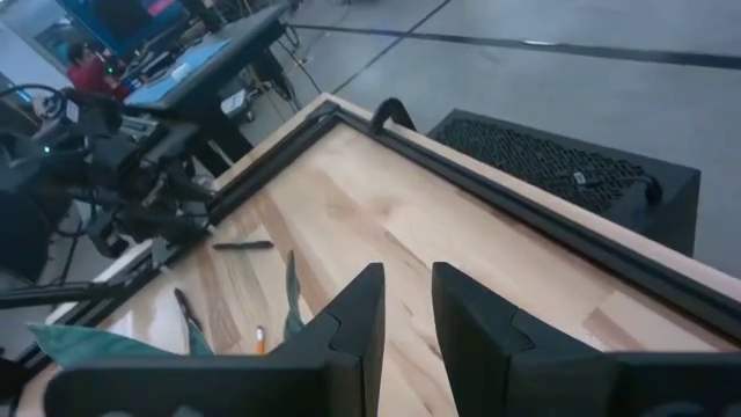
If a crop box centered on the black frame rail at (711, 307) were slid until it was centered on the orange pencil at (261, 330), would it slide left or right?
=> left
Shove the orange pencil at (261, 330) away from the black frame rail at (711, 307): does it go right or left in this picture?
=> left
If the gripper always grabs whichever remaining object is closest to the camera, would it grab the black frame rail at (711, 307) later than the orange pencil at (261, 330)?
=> no
